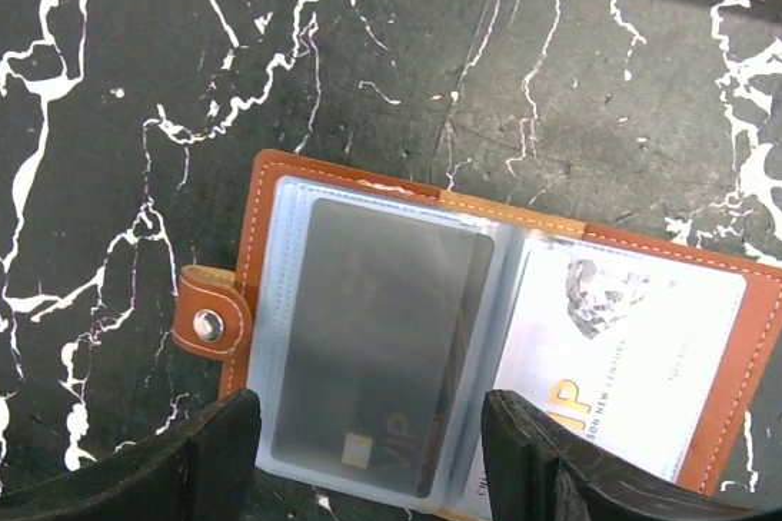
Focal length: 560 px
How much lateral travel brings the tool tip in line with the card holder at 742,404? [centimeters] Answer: right 10.5 cm
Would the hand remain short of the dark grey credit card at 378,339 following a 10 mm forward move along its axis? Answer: yes
